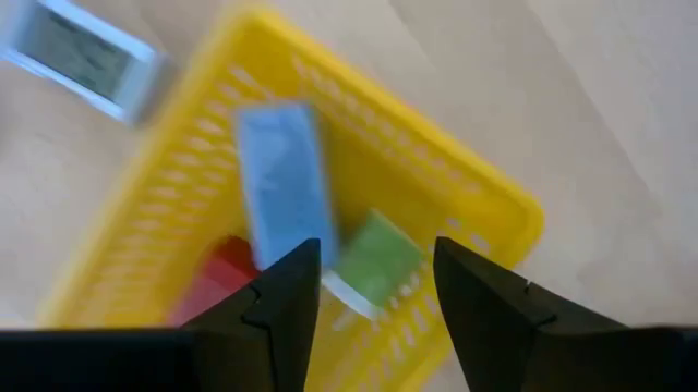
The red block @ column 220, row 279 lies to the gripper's left.
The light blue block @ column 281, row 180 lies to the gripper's left.
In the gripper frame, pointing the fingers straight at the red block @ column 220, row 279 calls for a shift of 5.8 cm to the left and 2.1 cm down.
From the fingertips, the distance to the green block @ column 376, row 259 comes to 2.3 cm.
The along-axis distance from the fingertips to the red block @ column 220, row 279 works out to 1.7 cm.
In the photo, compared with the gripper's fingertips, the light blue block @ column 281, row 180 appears higher.
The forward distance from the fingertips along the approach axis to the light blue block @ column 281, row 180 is 1.2 cm.
